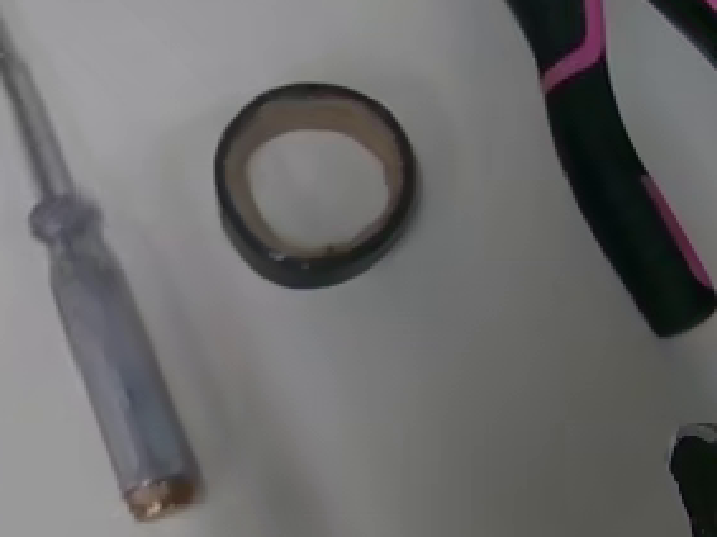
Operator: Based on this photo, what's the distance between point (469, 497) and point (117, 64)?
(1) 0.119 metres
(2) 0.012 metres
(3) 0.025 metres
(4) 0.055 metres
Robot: (1)
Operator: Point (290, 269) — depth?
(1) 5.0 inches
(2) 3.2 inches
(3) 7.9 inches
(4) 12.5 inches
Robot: (3)
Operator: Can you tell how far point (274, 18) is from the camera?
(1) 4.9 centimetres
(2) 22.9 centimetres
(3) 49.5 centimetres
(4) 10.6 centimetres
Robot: (2)
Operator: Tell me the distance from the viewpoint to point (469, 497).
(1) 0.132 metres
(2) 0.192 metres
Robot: (2)
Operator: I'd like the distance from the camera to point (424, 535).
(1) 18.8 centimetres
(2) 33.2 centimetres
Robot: (1)
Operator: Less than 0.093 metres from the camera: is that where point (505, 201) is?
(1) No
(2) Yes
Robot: (1)
